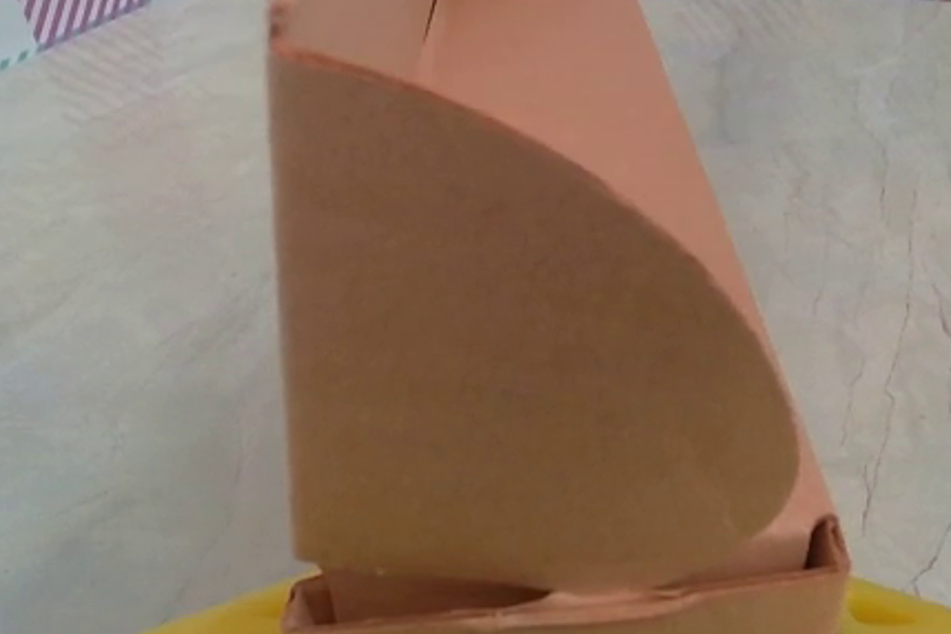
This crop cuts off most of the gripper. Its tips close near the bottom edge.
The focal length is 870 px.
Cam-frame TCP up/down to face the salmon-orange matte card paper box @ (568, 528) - Up.
